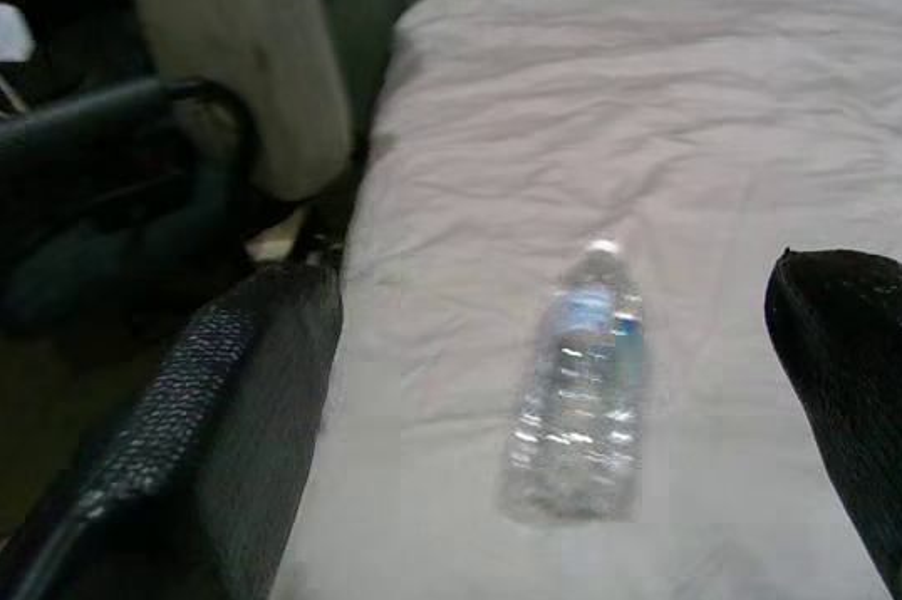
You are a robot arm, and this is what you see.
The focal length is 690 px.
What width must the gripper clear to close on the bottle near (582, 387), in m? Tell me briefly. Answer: To grasp the bottle near (582, 387), the gripper must open about 0.073 m.
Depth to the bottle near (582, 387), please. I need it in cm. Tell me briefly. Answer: The camera sees the bottle near (582, 387) at a depth of 43.9 cm.
